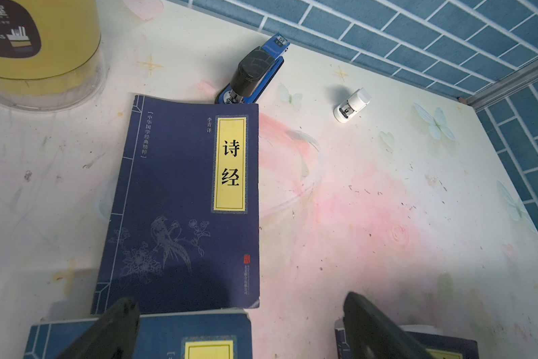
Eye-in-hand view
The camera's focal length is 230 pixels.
closest to fingertips? the blue stapler / the book at column 181, row 254
Reply in plain English.
Answer: It's the book.
